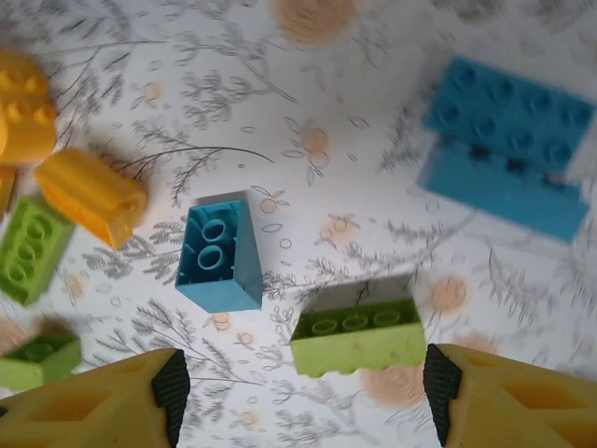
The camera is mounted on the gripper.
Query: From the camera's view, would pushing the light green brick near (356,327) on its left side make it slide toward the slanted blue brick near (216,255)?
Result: No.
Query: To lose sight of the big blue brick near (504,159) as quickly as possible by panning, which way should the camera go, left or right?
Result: Left.
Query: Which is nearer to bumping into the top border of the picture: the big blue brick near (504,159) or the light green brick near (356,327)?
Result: The big blue brick.
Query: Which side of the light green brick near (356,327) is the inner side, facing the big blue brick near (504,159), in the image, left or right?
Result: Right.
